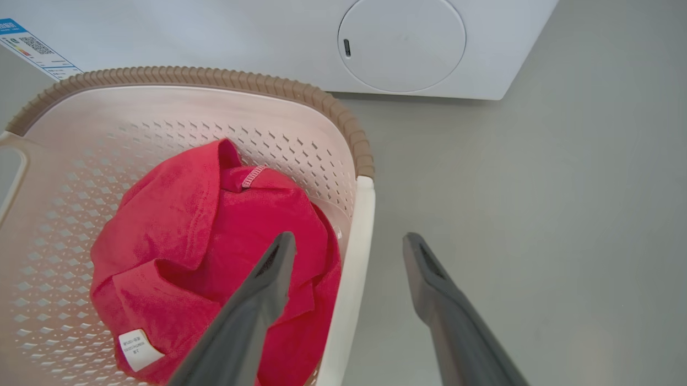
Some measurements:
Checking: how far is the surface at 590,341 from my camera right now? (in m) Answer: In camera coordinates, the surface at 590,341 has a depth of 0.241 m.
Depth reading at the surface at 366,349? (in m) Answer: The depth of the surface at 366,349 is 0.255 m.
Measure the surface at 347,27 to the surface at 154,150, straight line. (in m) Answer: The estimated distance from the surface at 154,150 to the surface at 347,27 is 0.222 m.
i need the depth for the surface at 84,305
(in m) Answer: The surface at 84,305 appears at a camera distance of 0.222 m.
how much farther is the surface at 626,135 compared to the surface at 154,150
(in m) Answer: Along the optical axis, the surface at 626,135 is offset behind the surface at 154,150 by 0.047 m.
Camera-to-surface at 310,223 range? (in m) Answer: The distance from the camera to the surface at 310,223 comes out to 0.236 m.
i need the depth for the surface at 347,27
(in m) Answer: As far as I can tell, the surface at 347,27 is 0.263 m from the camera.
